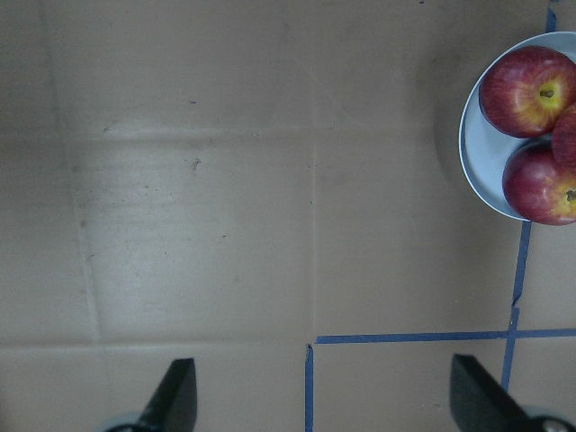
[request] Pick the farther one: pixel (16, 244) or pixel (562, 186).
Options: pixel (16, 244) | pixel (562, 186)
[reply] pixel (16, 244)
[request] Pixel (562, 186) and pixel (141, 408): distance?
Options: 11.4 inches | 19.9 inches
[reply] 19.9 inches
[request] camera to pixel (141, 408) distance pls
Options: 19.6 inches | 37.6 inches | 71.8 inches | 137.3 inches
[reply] 19.6 inches
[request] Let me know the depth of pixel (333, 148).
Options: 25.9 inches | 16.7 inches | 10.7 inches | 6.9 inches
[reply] 16.7 inches
